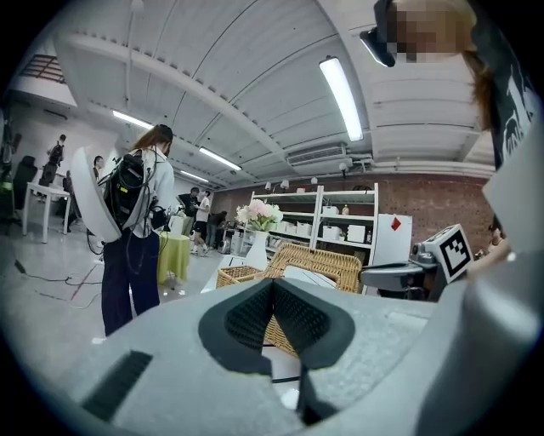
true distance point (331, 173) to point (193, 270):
3.72 m
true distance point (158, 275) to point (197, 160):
3.93 m
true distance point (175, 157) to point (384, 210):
6.26 m
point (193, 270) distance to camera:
2.03 m
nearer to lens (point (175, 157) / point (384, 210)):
point (384, 210)
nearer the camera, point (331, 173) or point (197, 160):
point (331, 173)
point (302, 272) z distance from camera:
0.72 m
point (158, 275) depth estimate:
1.21 m
